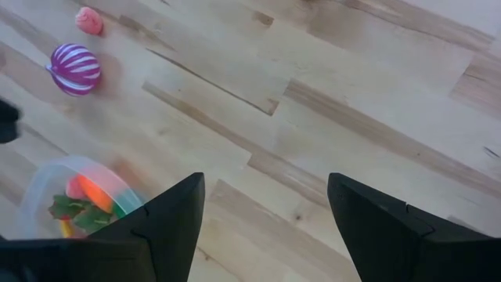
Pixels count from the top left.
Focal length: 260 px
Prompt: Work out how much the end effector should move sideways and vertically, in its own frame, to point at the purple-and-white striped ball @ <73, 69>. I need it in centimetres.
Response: Left: 20.3 centimetres, up: 3.1 centimetres.

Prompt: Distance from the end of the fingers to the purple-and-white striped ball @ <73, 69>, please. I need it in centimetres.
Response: 28.0 centimetres.

